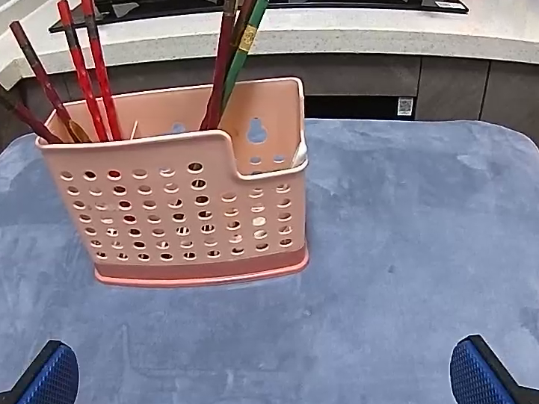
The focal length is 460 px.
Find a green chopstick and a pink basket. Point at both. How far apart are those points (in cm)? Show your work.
Green chopstick: pixel (260, 6), depth: about 27.8 cm
Pink basket: pixel (164, 204), depth: about 31.9 cm
Offset across the image: about 14.4 cm
Depth offset = 31.9 - 27.8 = 4.1 cm
Total distance = sqrt(offset across the image^2 + depth offset^2) = sqrt(14.4^2 + 4.1^2) = 15.0 cm
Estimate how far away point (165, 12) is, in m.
0.743
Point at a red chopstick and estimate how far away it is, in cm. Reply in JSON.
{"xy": [65, 9], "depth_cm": 29.5}
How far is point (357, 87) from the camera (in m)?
0.710
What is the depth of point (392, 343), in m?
0.325
